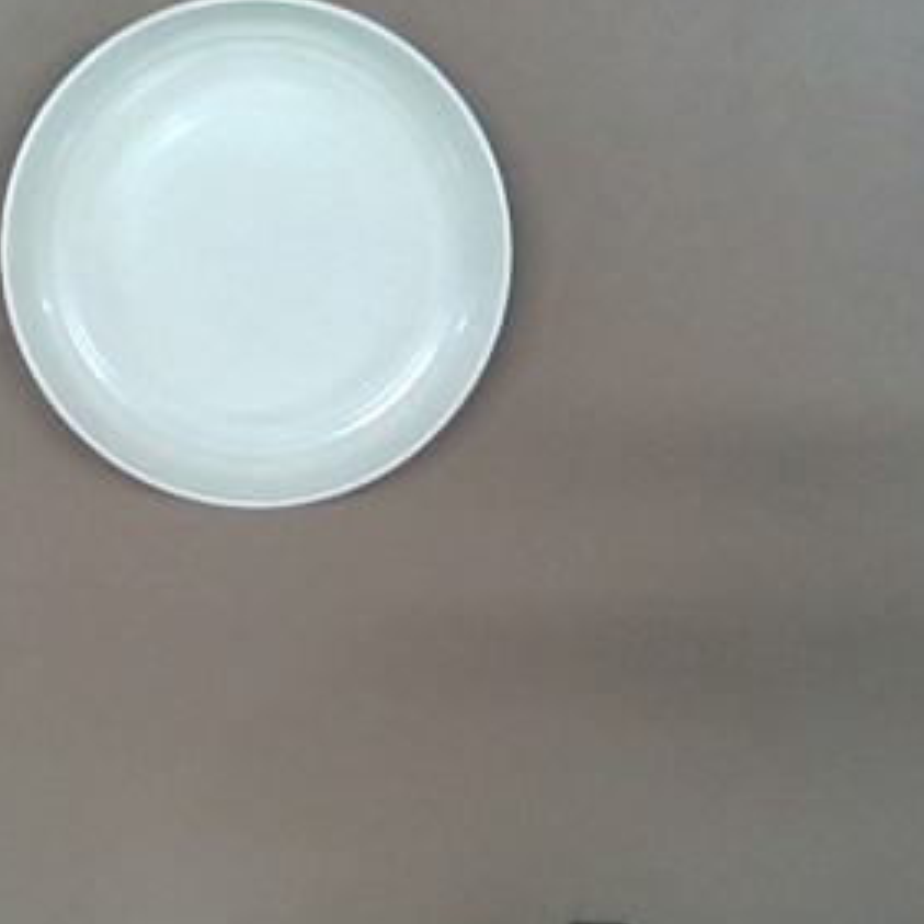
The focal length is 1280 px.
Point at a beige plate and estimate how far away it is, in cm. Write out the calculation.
Pixel: (258, 248)
Edges: (1, 251), (511, 251)
Span in the image = 511 - 1 = 510 px
Real span: about 19.8 cm
Depth = focal length * real span / span in the image = 1280 * 19.8 / 510 = 49.7 cm
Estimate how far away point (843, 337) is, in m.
0.53
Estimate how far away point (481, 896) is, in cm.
60.6
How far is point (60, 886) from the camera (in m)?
0.60
